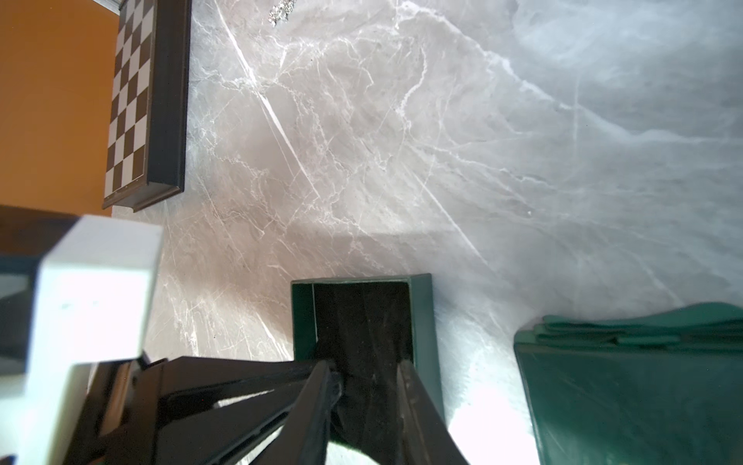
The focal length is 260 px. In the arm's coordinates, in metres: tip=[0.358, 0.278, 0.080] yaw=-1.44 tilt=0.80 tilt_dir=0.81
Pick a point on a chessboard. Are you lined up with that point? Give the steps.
Chessboard: at (165, 101)
Where the gripper would land if it went straight down: (407, 348)
Error right in the image ≈ -0.317 m
Error up in the image ≈ 0.221 m
Image right, in the arm's axes = (cos(yaw), sin(yaw)) = (cos(-1.44), sin(-1.44)) = (0.130, -0.991)
Image up, in the arm's axes = (-sin(yaw), cos(yaw)) = (0.991, 0.130)
Move = error right × image right + error up × image up = -0.317 × (0.130, -0.991) + 0.221 × (0.991, 0.130) = (0.178, 0.343) m
New position = tip + move = (0.358, 0.278) + (0.178, 0.343) = (0.536, 0.621) m
Distance to move = √(0.178² + 0.343²) = 0.386 m
Lined up (within 0.02 m)? 0.386 ≥ 0.02, so no
